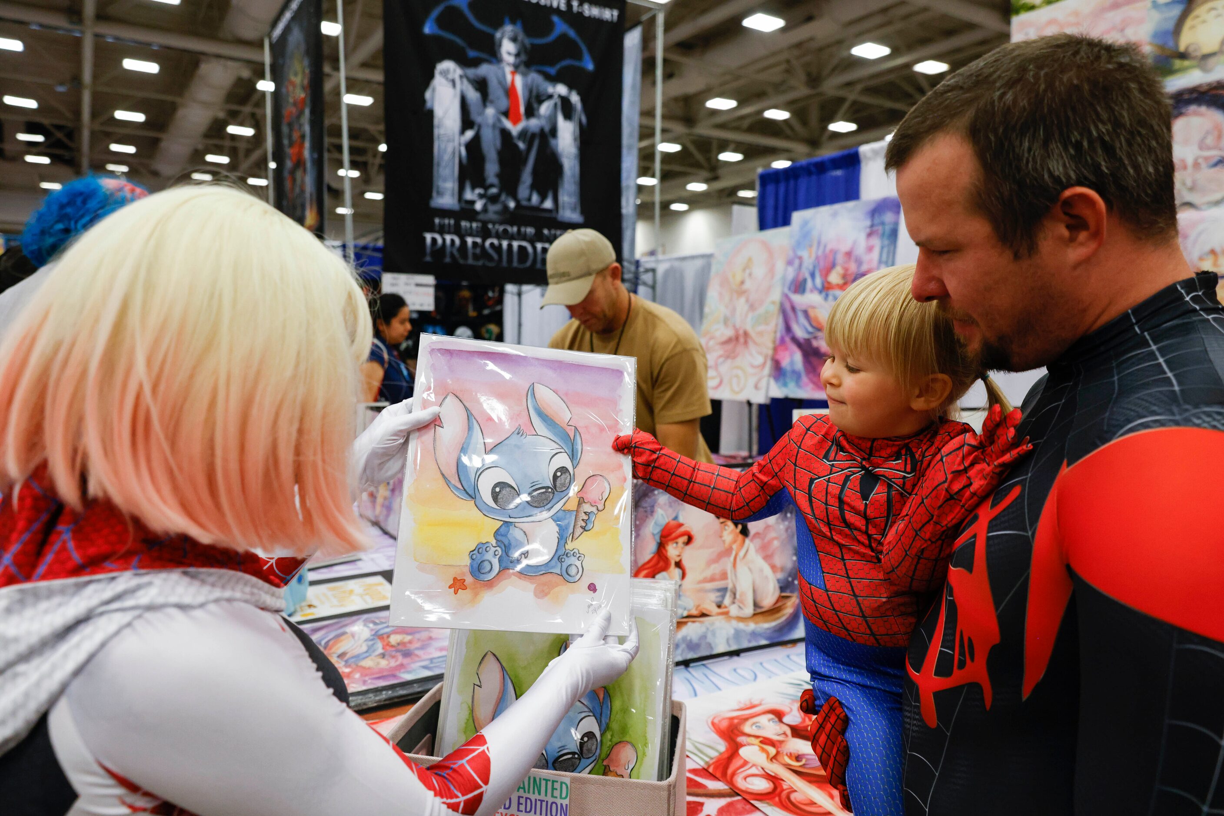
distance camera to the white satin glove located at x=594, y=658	1086 millimeters
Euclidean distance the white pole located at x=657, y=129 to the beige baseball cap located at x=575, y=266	1218 millimeters
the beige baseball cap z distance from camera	2134 millimeters
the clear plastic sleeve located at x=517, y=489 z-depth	1189 millimeters
